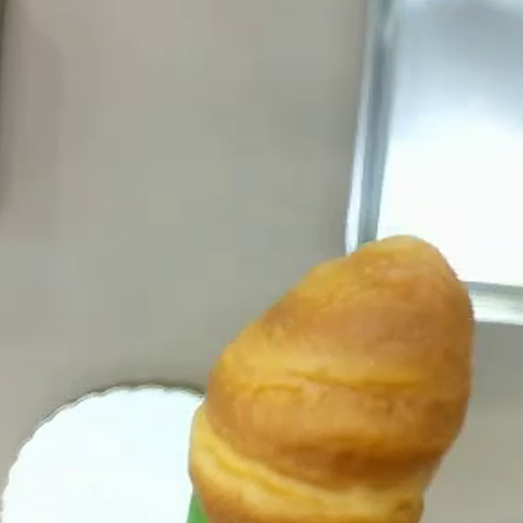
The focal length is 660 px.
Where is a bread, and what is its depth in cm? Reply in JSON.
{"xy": [327, 420], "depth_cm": 9.9}
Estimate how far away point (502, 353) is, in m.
0.344
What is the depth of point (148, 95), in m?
0.343
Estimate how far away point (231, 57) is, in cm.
33.3
